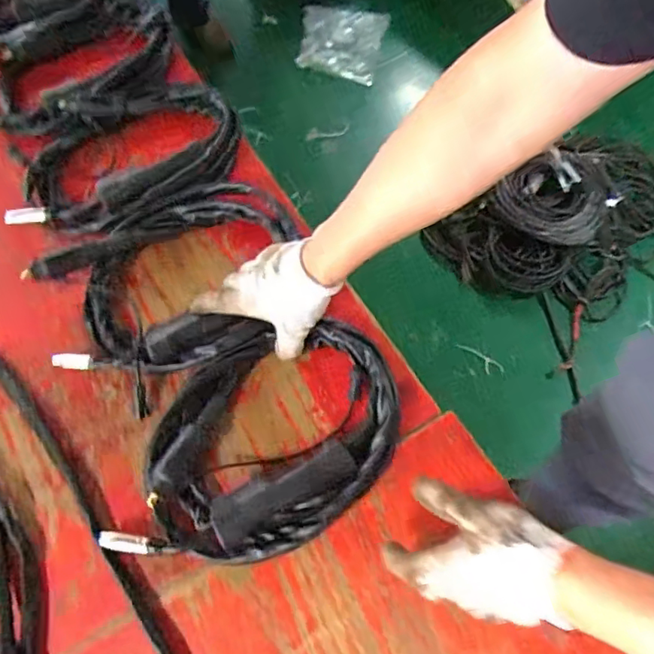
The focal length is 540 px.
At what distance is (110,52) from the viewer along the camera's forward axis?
896mm

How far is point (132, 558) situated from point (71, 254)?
1.175ft

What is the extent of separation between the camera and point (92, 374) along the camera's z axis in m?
0.646

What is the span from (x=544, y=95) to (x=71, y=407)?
584 millimetres

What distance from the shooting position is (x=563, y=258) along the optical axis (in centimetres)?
145.0

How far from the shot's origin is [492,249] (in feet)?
4.776

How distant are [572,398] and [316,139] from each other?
110.8cm

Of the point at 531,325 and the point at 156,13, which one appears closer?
the point at 156,13

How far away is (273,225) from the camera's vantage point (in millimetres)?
693

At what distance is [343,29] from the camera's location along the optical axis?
187.3cm

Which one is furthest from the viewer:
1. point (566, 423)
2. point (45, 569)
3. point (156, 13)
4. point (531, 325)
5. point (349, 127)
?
point (349, 127)

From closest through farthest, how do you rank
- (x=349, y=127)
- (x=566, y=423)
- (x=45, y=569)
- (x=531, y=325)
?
1. (x=45, y=569)
2. (x=566, y=423)
3. (x=531, y=325)
4. (x=349, y=127)

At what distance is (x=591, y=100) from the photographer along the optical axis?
370 mm

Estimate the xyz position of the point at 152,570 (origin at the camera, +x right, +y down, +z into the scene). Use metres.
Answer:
(-0.181, 0.252, 0.561)

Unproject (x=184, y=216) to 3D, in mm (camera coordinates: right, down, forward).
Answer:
(-186, -143, 706)

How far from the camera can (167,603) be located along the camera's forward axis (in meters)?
0.550

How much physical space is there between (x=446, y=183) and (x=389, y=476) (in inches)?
12.35

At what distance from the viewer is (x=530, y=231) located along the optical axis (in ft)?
4.753

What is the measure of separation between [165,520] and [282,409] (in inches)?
6.75

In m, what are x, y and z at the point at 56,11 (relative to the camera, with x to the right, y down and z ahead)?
(-0.471, -0.548, 0.943)

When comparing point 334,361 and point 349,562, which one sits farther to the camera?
point 334,361

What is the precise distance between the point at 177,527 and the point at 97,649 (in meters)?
0.136

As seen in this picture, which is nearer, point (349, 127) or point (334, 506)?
point (334, 506)
